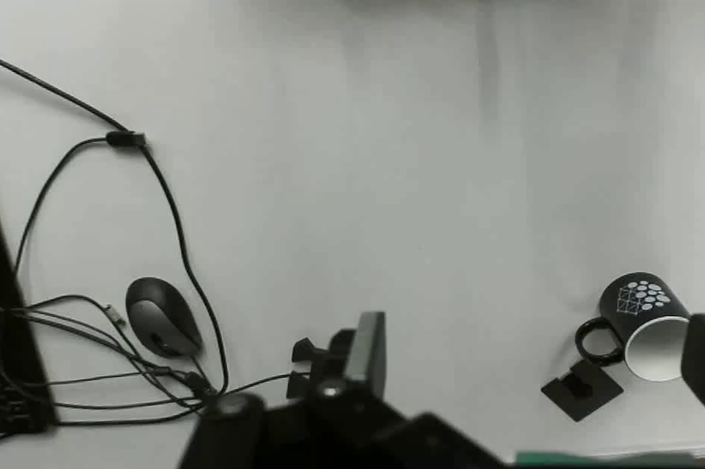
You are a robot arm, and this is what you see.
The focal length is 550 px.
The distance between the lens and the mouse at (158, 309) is 65.7 cm.
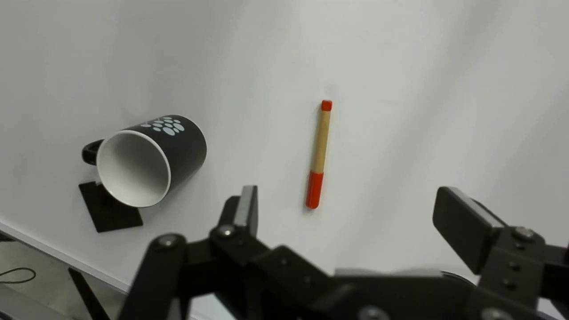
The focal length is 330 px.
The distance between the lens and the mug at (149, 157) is 34.6 cm.
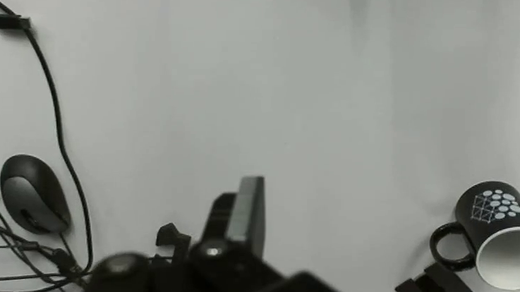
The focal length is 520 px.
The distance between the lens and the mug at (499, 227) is 56.0 cm.
